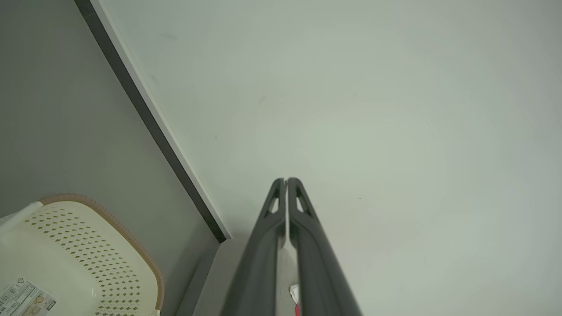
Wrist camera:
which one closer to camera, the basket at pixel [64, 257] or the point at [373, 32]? basket at pixel [64, 257]
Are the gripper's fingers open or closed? The gripper is closed, with its fingertips together.
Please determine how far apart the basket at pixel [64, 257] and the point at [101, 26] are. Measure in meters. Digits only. 0.545
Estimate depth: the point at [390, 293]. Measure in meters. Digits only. 1.022
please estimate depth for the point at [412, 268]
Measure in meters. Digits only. 0.909
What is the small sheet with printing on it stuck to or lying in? The cream-coloured basket
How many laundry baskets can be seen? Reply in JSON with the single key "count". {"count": 1}
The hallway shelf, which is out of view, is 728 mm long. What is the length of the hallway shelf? 728 mm
